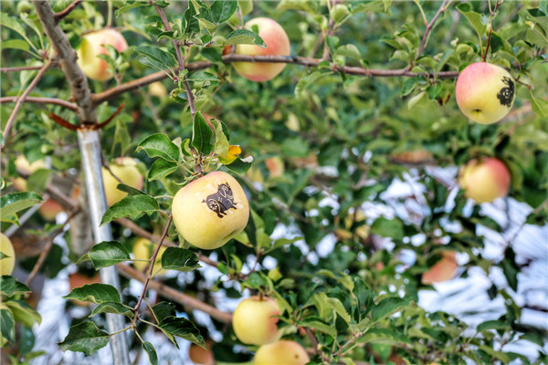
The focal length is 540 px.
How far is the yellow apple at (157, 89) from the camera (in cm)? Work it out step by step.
Opposite edges: (148, 90), (166, 90)
Real size: about 5.7 cm
Apparent size = 166 - 148 = 18 px
Depth = focal length * real size / apparent size = 540 * 5.7 / 18 = 171.0 cm
